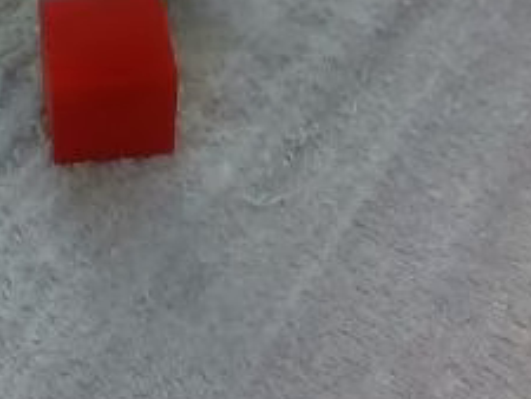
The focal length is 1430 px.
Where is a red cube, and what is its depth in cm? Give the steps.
Pixel: (105, 43)
Opposite edges: (42, 80), (176, 69)
Size in pixels = √((176 − 42)² + (80 − 69)²) = 134 px
Real size ≈ 3.8 cm
Distance = focal length × real size ÷ size in pixels = 1430 × 3.8 ÷ 134 = 40.6 cm
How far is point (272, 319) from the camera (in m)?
0.385
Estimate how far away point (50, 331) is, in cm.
38.3
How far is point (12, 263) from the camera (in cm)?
39.7
